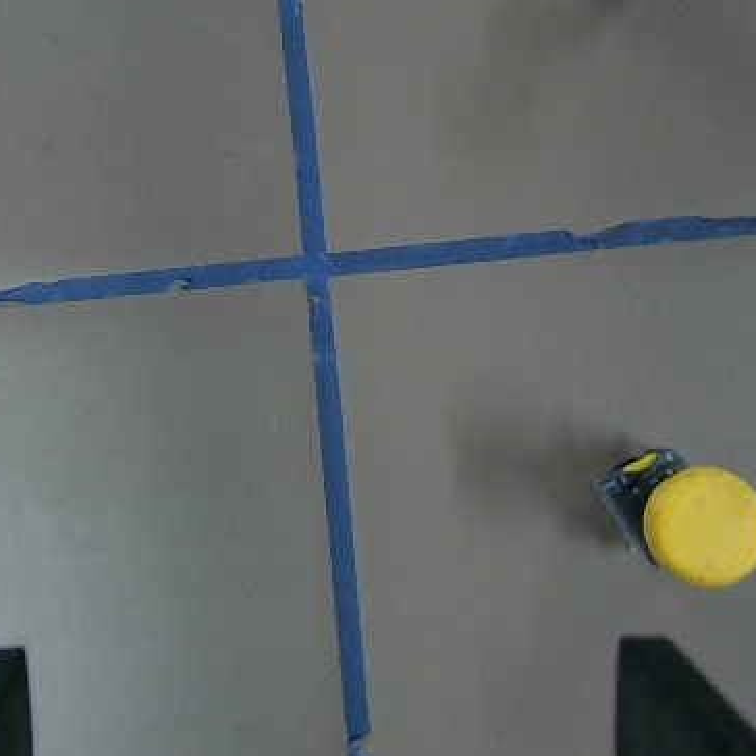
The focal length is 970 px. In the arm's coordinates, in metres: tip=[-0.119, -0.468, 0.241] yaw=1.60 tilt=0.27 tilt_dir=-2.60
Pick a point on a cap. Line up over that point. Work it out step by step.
Cap: at (705, 518)
Where the gripper would land: (357, 524)
Error right in the picture ≈ 0.114 m
Error up in the picture ≈ 0.009 m
Picture right, in the arm's axes = (cos(yaw), sin(yaw)) = (cos(1.60), sin(1.60)) = (-0.029, 1.000)
Picture up, in the arm's axes = (-sin(yaw), cos(yaw)) = (-1.000, -0.029)
Move = error right × picture right + error up × picture up = 0.114 × (-0.029, 1.000) + 0.009 × (-1.000, -0.029) = (-0.012, 0.114) m
Target = tip + move = (-0.119, -0.468) + (-0.012, 0.114) = (-0.131, -0.354) m
Length of the move = √((-0.012)² + 0.114²) = 0.115 m
Lined up before moving (within 0.02 m)? 0.115 ≥ 0.02, so no
